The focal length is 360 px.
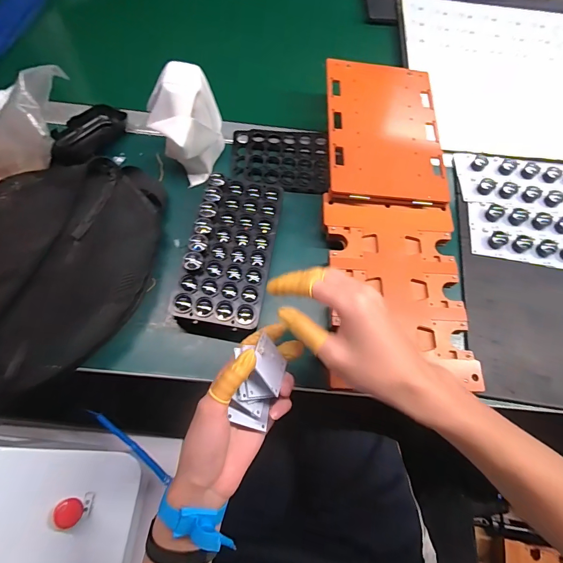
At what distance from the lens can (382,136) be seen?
485mm

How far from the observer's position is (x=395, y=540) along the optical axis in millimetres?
460

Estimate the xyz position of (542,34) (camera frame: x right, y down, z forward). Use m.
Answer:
(0.479, -0.454, 0.655)

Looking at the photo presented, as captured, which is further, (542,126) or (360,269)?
(542,126)

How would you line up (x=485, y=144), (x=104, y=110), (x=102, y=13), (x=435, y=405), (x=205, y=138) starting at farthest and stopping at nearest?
(x=102, y=13)
(x=485, y=144)
(x=104, y=110)
(x=205, y=138)
(x=435, y=405)

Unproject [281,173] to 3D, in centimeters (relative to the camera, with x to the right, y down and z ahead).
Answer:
(0.0, -15.5, 51.0)

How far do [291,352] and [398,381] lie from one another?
0.108 m

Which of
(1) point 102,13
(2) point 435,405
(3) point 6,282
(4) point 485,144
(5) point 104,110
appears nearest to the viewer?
(2) point 435,405

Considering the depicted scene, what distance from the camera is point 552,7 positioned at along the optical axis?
0.690m

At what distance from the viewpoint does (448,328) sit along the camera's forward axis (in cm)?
41.1

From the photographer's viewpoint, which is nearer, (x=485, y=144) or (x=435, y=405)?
(x=435, y=405)

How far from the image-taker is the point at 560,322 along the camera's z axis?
0.457 metres

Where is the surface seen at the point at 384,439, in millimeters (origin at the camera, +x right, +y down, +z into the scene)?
(147, 225, 509)

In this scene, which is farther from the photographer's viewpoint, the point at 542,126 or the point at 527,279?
the point at 542,126

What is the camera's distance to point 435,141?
0.492 metres

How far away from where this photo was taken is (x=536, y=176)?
535mm

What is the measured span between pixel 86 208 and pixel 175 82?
7.22 inches

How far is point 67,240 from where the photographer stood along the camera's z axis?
0.418m

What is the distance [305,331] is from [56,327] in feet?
0.938

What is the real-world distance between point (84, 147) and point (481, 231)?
567 mm

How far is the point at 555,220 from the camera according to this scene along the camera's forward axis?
49.8cm

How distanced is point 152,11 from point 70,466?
87.7 cm

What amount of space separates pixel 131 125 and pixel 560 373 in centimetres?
66.4
